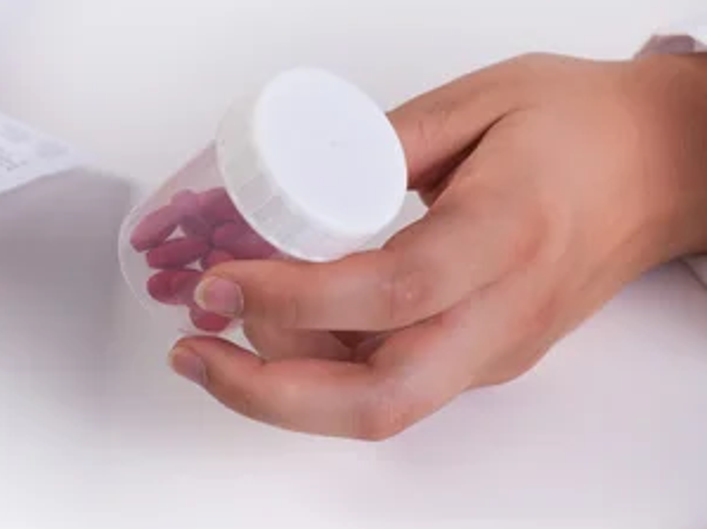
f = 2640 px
> Check which of the pill bottle at <268, 192> and the spot at pixel <703, 223> is farther from the camera. Format: JSON
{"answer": "spot at pixel <703, 223>"}
> Distance from the spot at pixel <514, 126> to the pill bottle at <268, 192>? Use m. Format: JSON
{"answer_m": 0.127}
> So how far away from us is the spot at pixel <79, 419> in this picture? Use m. Format: JSON
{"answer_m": 0.781}
> Distance of the spot at pixel <587, 357> from the lens? Use m. Format: JSON
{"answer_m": 0.798}
> How far back from the lens is the spot at pixel <514, 126>? Use m. Format: JSON
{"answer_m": 0.779}
> dist the spot at pixel <703, 223> to the spot at pixel <587, 357>? Use m. Format: JSON
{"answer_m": 0.058}
